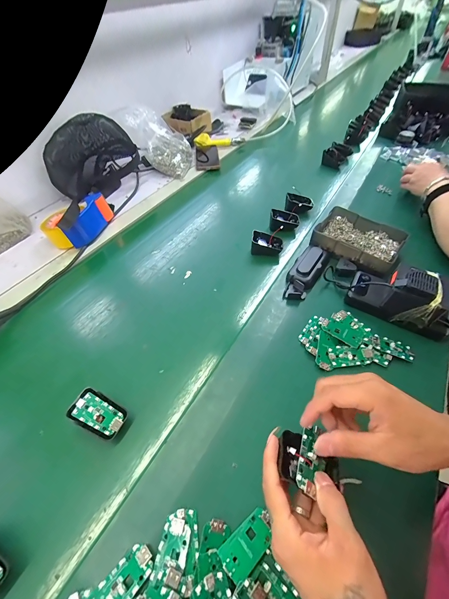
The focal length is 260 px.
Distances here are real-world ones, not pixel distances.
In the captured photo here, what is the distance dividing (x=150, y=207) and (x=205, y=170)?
0.782 ft

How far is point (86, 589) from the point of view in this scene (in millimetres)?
247

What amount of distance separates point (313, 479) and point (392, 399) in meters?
0.10

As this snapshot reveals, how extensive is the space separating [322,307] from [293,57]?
4.051ft

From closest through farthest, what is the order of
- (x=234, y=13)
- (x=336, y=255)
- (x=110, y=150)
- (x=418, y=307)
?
(x=418, y=307), (x=336, y=255), (x=110, y=150), (x=234, y=13)

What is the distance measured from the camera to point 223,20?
38.80 inches

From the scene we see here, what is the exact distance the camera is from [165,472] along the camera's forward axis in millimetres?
302

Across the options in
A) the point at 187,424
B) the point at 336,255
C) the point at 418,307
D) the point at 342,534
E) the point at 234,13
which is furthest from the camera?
the point at 234,13

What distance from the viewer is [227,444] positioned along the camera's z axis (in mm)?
325

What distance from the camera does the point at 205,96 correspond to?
1153 millimetres

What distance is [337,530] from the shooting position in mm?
205

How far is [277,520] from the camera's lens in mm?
213

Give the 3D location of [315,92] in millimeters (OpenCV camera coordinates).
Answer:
(504, -1143, 1416)

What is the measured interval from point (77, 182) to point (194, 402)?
0.71m

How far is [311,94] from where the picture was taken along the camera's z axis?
4.689 ft

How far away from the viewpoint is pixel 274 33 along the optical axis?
1.18m

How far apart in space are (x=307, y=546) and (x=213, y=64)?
4.833 ft

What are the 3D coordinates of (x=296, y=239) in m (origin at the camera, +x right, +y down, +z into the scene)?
(0.167, -0.138, 0.590)

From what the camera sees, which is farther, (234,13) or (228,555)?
(234,13)

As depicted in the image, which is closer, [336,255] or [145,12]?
[336,255]

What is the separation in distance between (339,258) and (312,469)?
39.6 centimetres

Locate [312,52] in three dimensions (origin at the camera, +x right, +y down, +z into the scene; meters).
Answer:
(0.434, -1.216, 1.257)
